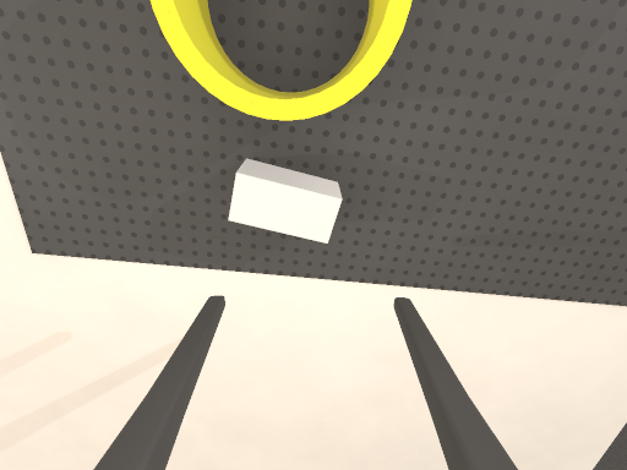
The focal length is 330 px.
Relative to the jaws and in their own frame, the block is 0.013 metres to the left, 0.040 metres up and 0.030 metres forward.
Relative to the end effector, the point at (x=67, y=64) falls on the left.
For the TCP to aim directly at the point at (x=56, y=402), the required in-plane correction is 0.218 metres to the left and 0.153 metres down.
